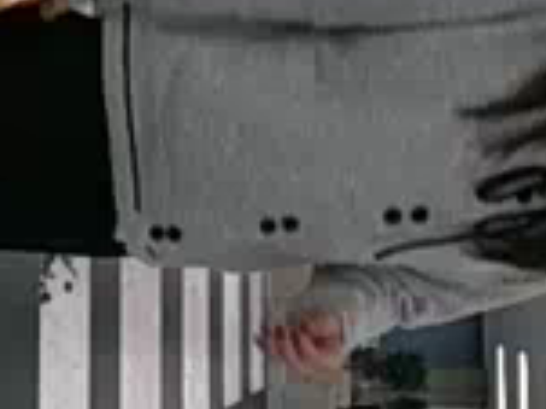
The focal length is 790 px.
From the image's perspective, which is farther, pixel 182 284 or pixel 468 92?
pixel 182 284

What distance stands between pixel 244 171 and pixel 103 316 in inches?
87.19

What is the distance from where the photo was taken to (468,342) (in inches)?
547.03

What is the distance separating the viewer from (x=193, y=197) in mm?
841

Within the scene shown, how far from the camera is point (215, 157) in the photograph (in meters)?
0.826

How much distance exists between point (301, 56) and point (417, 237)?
0.738ft

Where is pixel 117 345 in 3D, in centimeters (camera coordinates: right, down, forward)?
(-62.1, 56.0, 303.6)

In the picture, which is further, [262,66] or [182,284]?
[182,284]

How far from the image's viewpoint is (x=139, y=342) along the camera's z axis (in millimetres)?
3303

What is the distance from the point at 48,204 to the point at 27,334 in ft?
5.110

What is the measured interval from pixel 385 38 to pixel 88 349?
2.206 meters

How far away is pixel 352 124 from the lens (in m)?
0.808

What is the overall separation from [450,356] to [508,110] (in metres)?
13.746

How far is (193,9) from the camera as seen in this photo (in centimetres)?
81.4

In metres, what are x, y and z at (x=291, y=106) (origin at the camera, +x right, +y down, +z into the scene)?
(0.015, -0.097, 0.811)

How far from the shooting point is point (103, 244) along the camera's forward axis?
0.892 meters

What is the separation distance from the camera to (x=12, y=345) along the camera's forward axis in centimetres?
219.5

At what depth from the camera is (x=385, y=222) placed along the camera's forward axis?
0.840 m

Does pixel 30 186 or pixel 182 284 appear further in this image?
pixel 182 284

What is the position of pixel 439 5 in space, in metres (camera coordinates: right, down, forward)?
(0.154, -0.188, 0.786)

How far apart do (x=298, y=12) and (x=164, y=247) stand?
0.290m
